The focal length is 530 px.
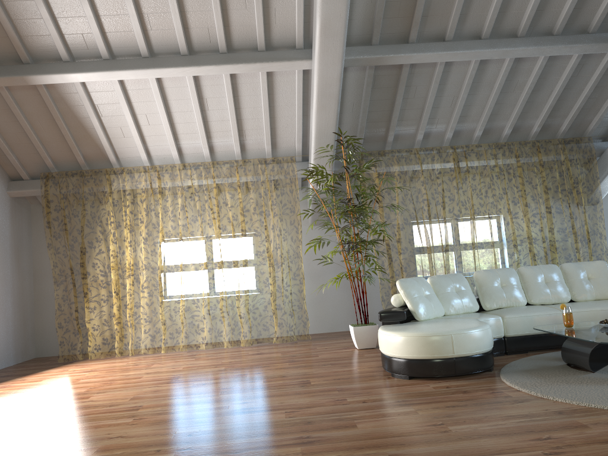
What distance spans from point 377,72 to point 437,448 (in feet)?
16.0

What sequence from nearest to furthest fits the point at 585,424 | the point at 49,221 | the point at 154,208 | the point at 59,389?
1. the point at 585,424
2. the point at 59,389
3. the point at 154,208
4. the point at 49,221

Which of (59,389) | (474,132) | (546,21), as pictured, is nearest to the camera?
(59,389)

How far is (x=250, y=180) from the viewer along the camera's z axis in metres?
14.3

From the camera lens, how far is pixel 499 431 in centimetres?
272

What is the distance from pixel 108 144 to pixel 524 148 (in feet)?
31.7

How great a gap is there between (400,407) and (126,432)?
1727 mm

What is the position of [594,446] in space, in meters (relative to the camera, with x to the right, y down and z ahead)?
(1.32, 1.00, 2.40)

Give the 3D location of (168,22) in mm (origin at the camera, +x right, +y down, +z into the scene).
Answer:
(-1425, -2164, 5554)

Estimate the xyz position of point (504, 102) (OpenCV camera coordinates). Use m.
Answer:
(2.70, -1.69, 7.07)

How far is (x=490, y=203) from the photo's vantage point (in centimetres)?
1245

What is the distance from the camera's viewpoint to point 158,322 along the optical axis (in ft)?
49.5

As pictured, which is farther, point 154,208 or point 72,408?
point 154,208

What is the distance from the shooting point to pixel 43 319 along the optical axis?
7.84 m

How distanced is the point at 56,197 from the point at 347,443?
1599 cm

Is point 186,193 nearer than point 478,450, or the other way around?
point 478,450

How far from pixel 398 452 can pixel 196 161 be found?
5714mm

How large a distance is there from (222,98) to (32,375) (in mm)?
3930

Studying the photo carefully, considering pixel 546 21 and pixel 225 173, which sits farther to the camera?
pixel 225 173

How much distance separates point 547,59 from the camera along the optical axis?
642cm

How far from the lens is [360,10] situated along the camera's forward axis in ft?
18.5

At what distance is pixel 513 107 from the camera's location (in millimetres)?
7162

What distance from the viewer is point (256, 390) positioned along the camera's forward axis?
420cm
